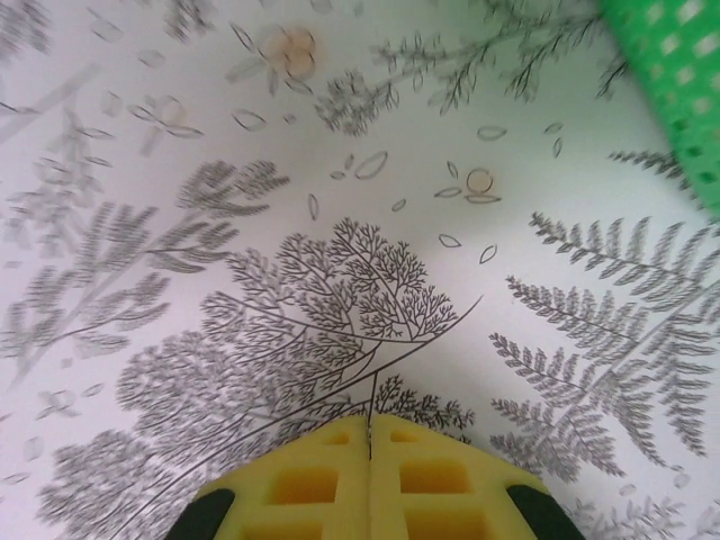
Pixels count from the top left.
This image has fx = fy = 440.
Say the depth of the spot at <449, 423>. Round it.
5 inches

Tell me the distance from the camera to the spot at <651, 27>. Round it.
4 inches

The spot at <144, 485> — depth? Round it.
6 inches

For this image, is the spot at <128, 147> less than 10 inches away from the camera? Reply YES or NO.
YES

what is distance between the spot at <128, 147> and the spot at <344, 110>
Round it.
3 inches

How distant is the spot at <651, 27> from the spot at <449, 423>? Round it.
5 inches

